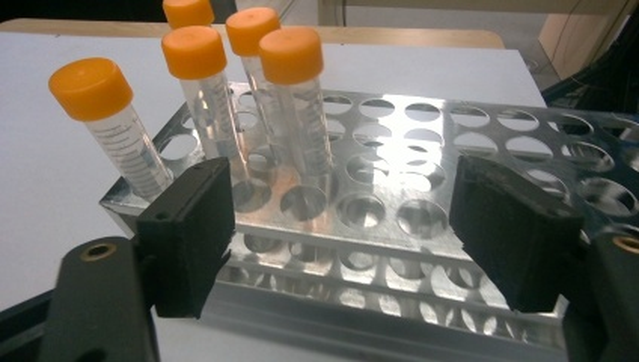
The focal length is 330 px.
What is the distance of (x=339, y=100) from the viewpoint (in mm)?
185

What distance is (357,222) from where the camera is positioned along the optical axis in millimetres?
124

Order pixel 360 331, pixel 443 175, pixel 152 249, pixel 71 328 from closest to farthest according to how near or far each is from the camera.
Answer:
pixel 71 328, pixel 152 249, pixel 443 175, pixel 360 331

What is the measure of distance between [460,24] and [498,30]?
0.726ft

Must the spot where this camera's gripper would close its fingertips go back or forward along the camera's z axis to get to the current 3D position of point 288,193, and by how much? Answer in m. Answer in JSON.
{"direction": "forward", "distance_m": 0.023}

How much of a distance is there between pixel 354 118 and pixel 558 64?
188.5 cm

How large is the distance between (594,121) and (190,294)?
19.4 cm

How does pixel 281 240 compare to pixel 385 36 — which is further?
pixel 385 36

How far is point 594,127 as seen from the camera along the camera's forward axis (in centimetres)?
15.7

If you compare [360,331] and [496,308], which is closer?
[496,308]

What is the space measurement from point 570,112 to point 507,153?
0.053m

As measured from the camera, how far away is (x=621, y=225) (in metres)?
0.117

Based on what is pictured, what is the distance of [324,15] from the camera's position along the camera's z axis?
1522 mm

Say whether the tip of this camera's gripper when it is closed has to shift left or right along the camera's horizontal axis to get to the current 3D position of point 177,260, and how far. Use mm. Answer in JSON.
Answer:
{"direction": "left", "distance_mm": 39}

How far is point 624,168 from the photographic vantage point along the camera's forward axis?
137 millimetres

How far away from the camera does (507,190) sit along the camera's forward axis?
3.03 inches

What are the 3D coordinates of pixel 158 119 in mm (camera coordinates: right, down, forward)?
(-150, -57, 306)

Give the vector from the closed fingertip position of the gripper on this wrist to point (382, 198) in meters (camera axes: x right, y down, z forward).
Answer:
(0.016, 0.000, 0.018)

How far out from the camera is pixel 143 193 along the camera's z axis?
0.452ft

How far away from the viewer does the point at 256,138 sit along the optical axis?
0.161 m

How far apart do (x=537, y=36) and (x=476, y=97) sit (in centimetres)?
207.2

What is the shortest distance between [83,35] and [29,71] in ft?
0.494

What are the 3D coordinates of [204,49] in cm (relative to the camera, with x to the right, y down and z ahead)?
(-3.9, -4.5, 11.2)

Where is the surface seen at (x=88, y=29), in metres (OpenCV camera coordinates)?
(-0.366, -0.240, 0.516)

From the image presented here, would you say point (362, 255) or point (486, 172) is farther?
point (362, 255)

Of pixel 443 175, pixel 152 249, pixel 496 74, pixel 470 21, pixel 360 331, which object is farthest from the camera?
pixel 470 21

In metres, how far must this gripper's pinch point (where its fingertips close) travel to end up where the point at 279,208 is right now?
0.031
